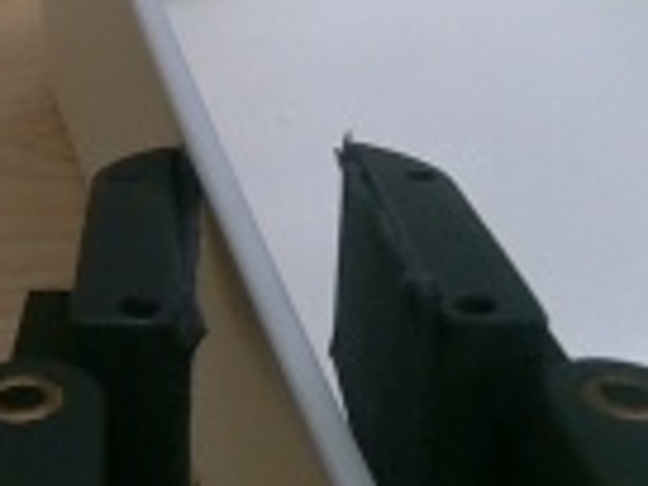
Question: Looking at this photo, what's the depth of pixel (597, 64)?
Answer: 24.3 cm.

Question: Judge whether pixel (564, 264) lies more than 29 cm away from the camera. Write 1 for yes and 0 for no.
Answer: 0

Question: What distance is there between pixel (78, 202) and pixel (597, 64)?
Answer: 12.3 cm.

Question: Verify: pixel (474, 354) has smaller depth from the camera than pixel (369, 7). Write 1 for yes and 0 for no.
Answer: 1

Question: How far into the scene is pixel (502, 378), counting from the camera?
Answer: 7.9 cm.

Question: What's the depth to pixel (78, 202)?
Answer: 19.3 cm.

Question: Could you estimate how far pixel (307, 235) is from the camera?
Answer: 20.7 cm.

